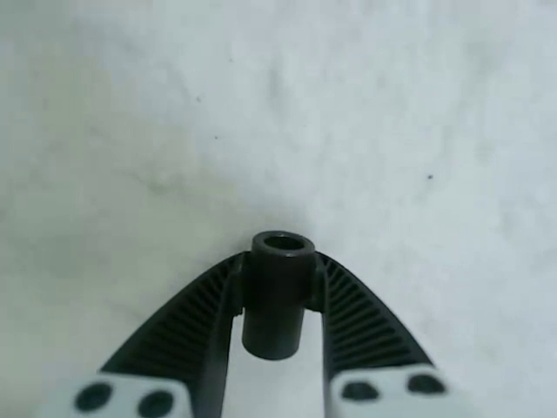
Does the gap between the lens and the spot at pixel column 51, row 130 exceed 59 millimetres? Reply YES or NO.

YES

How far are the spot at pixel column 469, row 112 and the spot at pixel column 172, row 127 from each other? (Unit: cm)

8.8

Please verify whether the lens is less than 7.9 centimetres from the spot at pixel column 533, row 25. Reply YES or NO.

NO

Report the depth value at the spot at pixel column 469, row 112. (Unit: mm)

117

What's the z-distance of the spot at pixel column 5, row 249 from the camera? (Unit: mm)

124

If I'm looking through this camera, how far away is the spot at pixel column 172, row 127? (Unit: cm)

11.6

